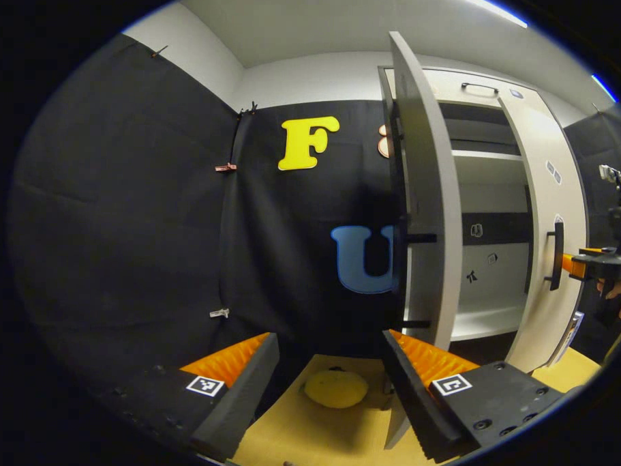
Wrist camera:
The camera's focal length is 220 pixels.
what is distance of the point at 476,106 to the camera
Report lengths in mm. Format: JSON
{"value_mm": 336}
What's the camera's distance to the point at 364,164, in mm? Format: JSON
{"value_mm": 909}
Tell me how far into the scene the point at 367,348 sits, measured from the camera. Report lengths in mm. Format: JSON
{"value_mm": 919}
